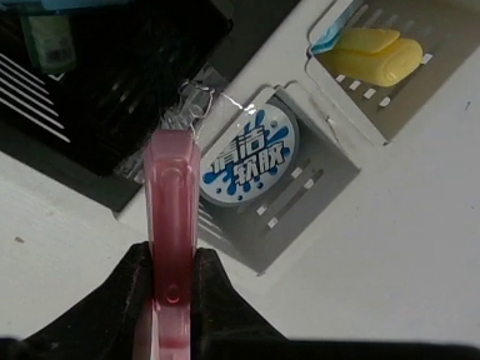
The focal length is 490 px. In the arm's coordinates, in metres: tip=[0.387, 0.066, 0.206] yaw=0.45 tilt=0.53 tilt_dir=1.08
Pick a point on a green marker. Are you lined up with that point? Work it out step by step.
Green marker: at (49, 38)
Going straight down, the gripper lands at: (119, 173)
Offset right in the image: about -0.005 m
Offset up in the image: about 0.033 m
Image right, in the arm's axes = (cos(yaw), sin(yaw)) = (cos(0.45), sin(0.45)) = (0.900, 0.435)
Image up, in the arm's axes = (-sin(yaw), cos(yaw)) = (-0.435, 0.900)
Move = offset right * image right + offset up * image up = -0.005 * (0.900, 0.435) + 0.033 * (-0.435, 0.900) = (-0.019, 0.028) m
Goal = tip + move = (0.387, 0.066) + (-0.019, 0.028) = (0.368, 0.094) m
Length of the move = sqrt((-0.019)^2 + 0.028^2) = 0.034 m
Lined up (within 0.02 m)? 0.034 >= 0.02, so no
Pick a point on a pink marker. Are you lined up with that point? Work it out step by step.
Pink marker: at (171, 223)
Going straight down, the gripper lands at: (119, 173)
Offset right in the image: about -0.006 m (measured parallel to the ground, though from here the point appears right of the landing spot)
Offset up in the image: about 0.023 m (measured parallel to the ground, though from here the point appears below the landing spot)
Image right, in the arm's axes = (cos(yaw), sin(yaw)) = (cos(0.45), sin(0.45)) = (0.900, 0.435)
Image up, in the arm's axes = (-sin(yaw), cos(yaw)) = (-0.435, 0.900)
Move = offset right * image right + offset up * image up = -0.006 * (0.900, 0.435) + 0.023 * (-0.435, 0.900) = (-0.015, 0.018) m
Goal = tip + move = (0.387, 0.066) + (-0.015, 0.018) = (0.372, 0.084) m
Length of the move = sqrt((-0.015)^2 + 0.018^2) = 0.023 m
Lined up (within 0.02 m)? 0.023 >= 0.02, so no
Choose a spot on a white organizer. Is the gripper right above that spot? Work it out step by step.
White organizer: at (305, 199)
Going straight down, the gripper lands at: (119, 173)
Offset right in the image: about 0.101 m
Offset up in the image: about -0.046 m
Image right, in the arm's axes = (cos(yaw), sin(yaw)) = (cos(0.45), sin(0.45)) = (0.900, 0.435)
Image up, in the arm's axes = (-sin(yaw), cos(yaw)) = (-0.435, 0.900)
Move = offset right * image right + offset up * image up = 0.101 * (0.900, 0.435) + (-0.046) * (-0.435, 0.900) = (0.111, 0.003) m
Goal = tip + move = (0.387, 0.066) + (0.111, 0.003) = (0.498, 0.069) m
Length of the move = sqrt(0.111^2 + 0.003^2) = 0.111 m
Lined up (within 0.02 m)? 0.111 >= 0.02, so no
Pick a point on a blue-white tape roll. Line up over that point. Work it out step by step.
Blue-white tape roll: at (248, 155)
Going straight down, the gripper lands at: (119, 173)
Offset right in the image: about 0.079 m
Offset up in the image: about -0.026 m (measured parallel to the ground, though from here the point appears above the landing spot)
Image right, in the arm's axes = (cos(yaw), sin(yaw)) = (cos(0.45), sin(0.45)) = (0.900, 0.435)
Image up, in the arm's axes = (-sin(yaw), cos(yaw)) = (-0.435, 0.900)
Move = offset right * image right + offset up * image up = 0.079 * (0.900, 0.435) + (-0.026) * (-0.435, 0.900) = (0.082, 0.011) m
Goal = tip + move = (0.387, 0.066) + (0.082, 0.011) = (0.469, 0.077) m
Length of the move = sqrt(0.082^2 + 0.011^2) = 0.083 m
Already lined up (within 0.02 m)? 0.083 >= 0.02, so no
